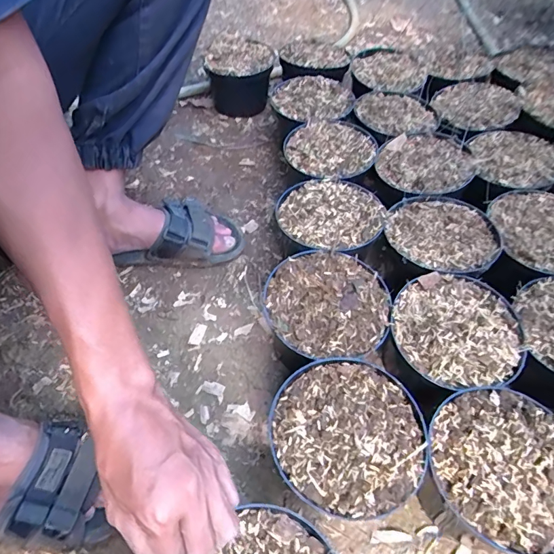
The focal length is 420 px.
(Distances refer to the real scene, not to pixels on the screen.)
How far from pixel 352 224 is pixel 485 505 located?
0.345 metres

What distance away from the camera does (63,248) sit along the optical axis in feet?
0.979

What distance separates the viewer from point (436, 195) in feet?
2.025

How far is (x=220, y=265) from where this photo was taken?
2.123 ft

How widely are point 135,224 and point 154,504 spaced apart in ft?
1.323

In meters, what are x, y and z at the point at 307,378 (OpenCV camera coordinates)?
(0.032, 0.106, 0.443)

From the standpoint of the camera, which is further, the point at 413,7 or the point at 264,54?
the point at 413,7

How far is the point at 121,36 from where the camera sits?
1.536 feet

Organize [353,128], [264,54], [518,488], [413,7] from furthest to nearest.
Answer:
[413,7] > [264,54] > [353,128] > [518,488]

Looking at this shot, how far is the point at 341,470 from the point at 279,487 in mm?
117

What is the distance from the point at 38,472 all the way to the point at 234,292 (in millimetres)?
323

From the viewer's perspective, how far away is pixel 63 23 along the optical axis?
418 millimetres

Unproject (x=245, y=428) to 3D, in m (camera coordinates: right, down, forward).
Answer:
(-0.038, 0.182, 0.510)

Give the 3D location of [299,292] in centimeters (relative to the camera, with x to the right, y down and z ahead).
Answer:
(2.6, 1.8, 49.4)

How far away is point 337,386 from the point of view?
1.438ft

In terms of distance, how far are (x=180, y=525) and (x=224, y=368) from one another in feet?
0.865

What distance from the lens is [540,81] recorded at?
80.7cm

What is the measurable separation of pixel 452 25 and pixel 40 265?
51.25 inches

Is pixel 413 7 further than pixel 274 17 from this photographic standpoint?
Yes

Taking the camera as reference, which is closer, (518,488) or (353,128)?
(518,488)

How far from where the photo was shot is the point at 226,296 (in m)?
0.620

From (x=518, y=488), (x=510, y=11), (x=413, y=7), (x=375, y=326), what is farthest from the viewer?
(x=413, y=7)

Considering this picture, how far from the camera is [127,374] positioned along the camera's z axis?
322 millimetres
